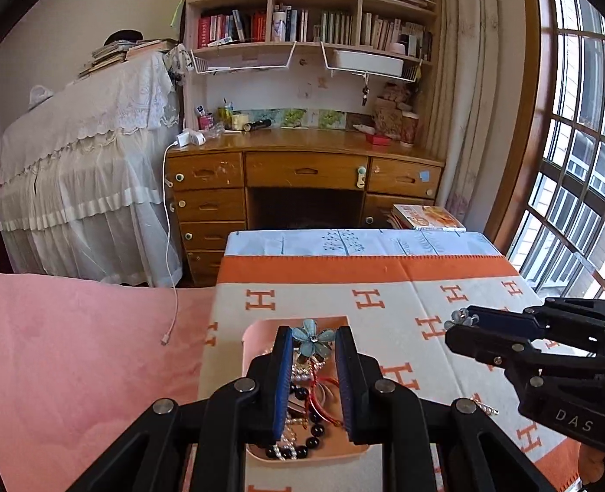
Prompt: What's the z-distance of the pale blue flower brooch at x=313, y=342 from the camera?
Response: 11.8 centimetres or so.

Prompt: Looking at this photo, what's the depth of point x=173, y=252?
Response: Somewhere near 124.2 centimetres.

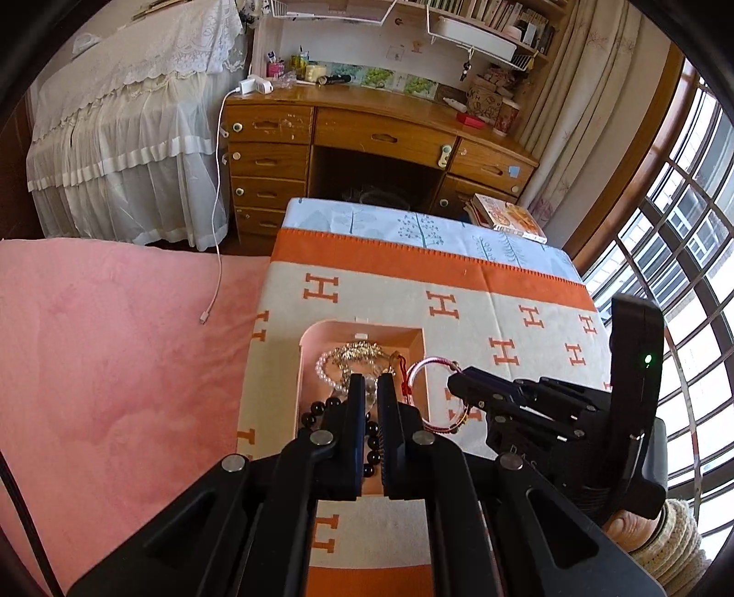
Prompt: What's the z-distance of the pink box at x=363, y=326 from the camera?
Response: 30.6 centimetres or so.

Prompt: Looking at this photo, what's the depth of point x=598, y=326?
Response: Somewhere near 45.2 centimetres.

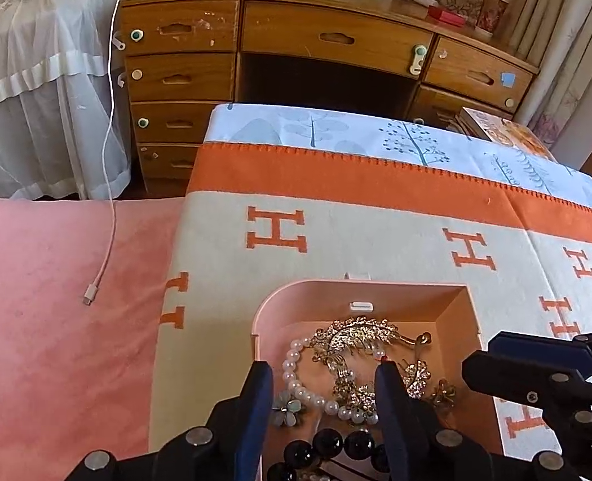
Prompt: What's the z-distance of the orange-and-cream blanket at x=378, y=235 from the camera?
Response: 28.3 centimetres or so.

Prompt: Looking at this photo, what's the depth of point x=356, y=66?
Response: Somewhere near 84.8 centimetres.

